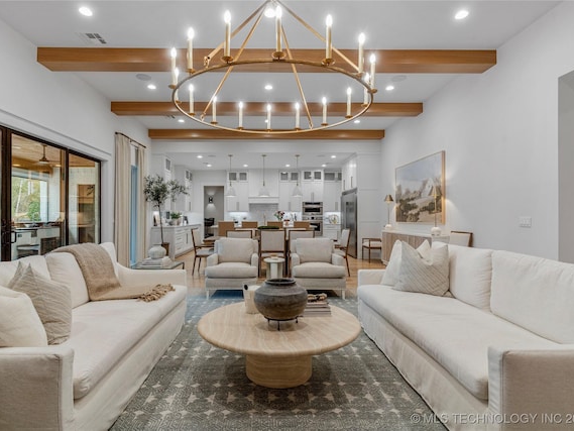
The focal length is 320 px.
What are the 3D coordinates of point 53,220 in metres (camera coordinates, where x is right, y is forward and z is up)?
(-3.26, 4.29, -0.07)

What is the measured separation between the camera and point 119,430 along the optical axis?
1697mm

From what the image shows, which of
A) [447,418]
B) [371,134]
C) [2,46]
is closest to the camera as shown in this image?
[447,418]

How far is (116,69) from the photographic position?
386 cm

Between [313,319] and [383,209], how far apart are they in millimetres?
6043

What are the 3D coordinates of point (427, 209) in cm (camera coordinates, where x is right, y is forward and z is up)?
(249, 579, 11)

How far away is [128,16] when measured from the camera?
3.11m

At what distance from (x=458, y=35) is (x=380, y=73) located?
91 centimetres

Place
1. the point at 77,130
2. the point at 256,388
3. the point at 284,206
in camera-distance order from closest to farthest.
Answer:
1. the point at 256,388
2. the point at 77,130
3. the point at 284,206

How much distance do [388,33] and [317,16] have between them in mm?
883

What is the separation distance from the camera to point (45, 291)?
1.77 m

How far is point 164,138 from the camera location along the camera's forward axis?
765cm

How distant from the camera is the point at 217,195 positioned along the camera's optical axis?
41.5 ft

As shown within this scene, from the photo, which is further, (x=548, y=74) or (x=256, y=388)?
(x=548, y=74)

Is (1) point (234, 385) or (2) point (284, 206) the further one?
(2) point (284, 206)

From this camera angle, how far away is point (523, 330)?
6.85ft

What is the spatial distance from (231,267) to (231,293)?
0.65 m

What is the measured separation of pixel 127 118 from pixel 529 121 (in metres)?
6.52

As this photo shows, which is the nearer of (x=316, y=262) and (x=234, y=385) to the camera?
(x=234, y=385)

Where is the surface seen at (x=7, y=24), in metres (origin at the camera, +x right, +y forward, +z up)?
(-2.89, 3.15, 1.97)

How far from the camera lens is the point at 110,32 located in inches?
133

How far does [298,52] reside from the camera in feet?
12.6

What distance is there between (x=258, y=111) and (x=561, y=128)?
4201 mm
